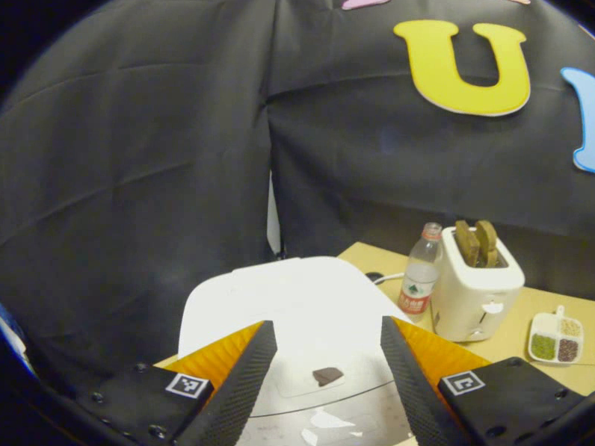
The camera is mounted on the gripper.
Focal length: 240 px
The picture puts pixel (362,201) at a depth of 554 mm.
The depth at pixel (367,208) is 554 mm.
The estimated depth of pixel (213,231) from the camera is 557 mm.
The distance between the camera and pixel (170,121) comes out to 417 mm.
